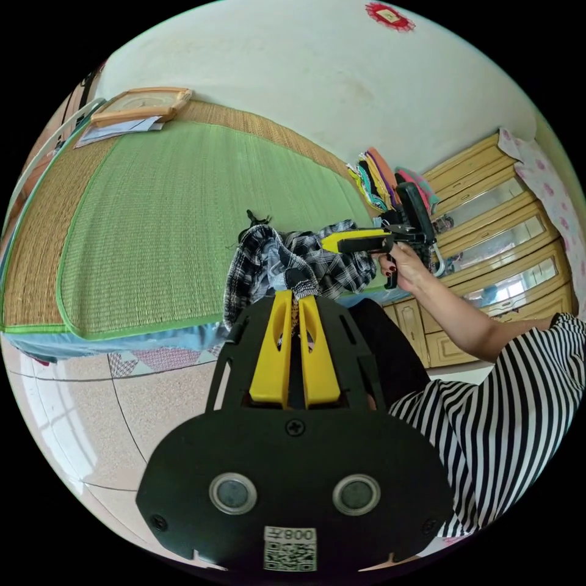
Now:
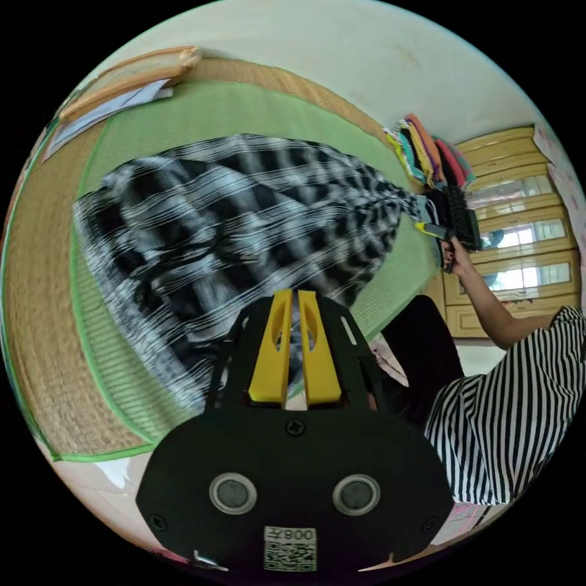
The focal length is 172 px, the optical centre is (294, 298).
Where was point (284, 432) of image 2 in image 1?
on the gripper
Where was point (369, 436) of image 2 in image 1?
on the gripper
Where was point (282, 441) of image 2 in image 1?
on the gripper
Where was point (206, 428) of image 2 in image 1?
on the gripper
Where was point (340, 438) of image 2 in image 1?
on the gripper
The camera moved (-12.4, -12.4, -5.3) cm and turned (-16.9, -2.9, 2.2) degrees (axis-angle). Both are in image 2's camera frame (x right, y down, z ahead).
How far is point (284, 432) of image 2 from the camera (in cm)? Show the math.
In image 1: it moves with the camera, so can't triangulate
Estimated depth: about 4.5 cm
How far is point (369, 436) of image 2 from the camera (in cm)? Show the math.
In image 1: it moves with the camera, so can't triangulate
Estimated depth: about 4.2 cm
